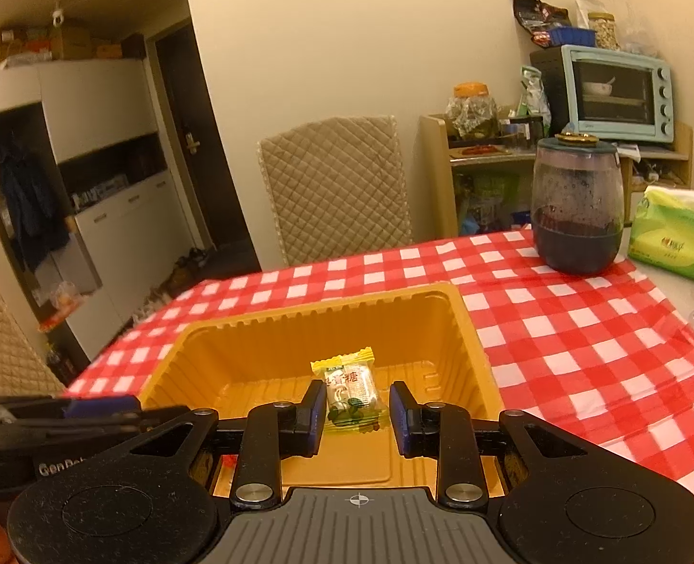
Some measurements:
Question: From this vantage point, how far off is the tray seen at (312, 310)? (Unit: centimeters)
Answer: Around 32.4cm.

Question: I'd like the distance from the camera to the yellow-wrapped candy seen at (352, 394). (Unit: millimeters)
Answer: Around 135mm.

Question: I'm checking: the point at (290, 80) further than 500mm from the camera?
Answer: Yes.

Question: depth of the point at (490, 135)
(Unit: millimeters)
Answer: Around 988mm.

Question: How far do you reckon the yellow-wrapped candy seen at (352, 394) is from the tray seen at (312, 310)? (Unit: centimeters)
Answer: Around 19.3cm.

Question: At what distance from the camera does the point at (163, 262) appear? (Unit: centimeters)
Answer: Around 262.1cm.

